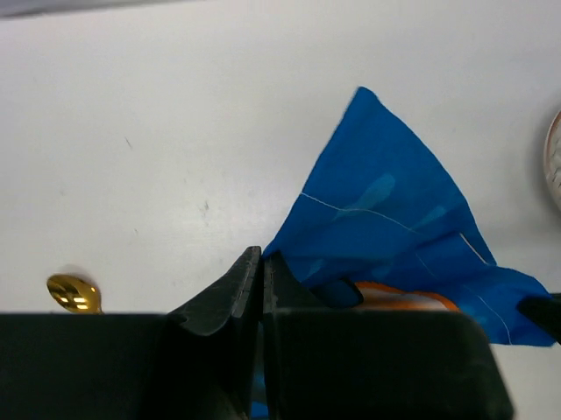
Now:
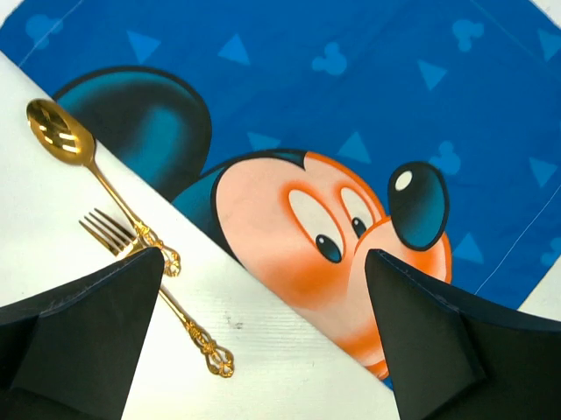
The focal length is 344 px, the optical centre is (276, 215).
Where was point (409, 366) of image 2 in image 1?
on the gripper
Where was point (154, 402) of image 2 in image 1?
out of view
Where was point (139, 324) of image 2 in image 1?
on the gripper
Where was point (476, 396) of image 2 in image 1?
on the gripper
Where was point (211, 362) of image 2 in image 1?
out of view
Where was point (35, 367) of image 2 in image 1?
on the gripper
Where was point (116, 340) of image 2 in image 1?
on the gripper
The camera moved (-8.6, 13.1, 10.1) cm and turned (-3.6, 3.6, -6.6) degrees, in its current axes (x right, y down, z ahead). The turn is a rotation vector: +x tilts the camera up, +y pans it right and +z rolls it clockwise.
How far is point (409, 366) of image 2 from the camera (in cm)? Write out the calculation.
Same point in image 1: it moves with the camera, so can't triangulate
Depth by eye ≈ 10.1 cm
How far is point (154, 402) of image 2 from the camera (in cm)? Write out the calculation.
Same point in image 1: out of view, so can't triangulate
Depth by eye ≈ 32.5 cm
